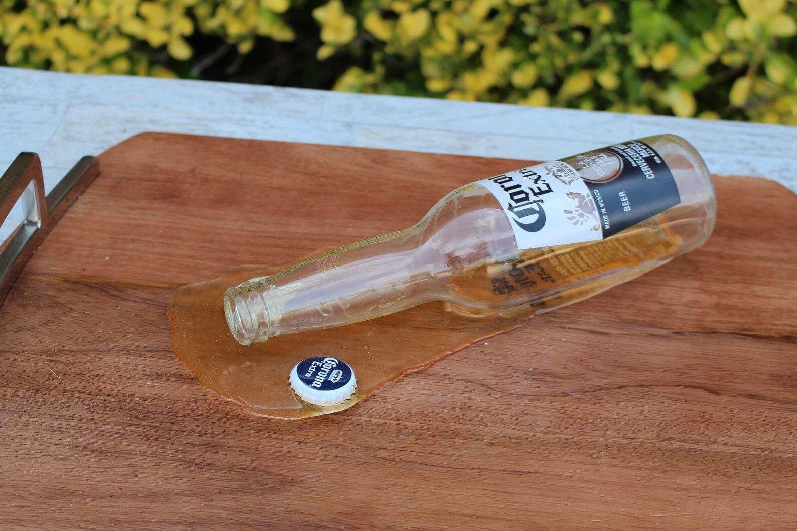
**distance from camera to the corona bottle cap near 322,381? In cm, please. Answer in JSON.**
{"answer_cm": 52.5}

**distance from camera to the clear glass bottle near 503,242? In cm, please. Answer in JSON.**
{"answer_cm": 54.8}

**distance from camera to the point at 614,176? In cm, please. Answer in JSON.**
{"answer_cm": 55.5}

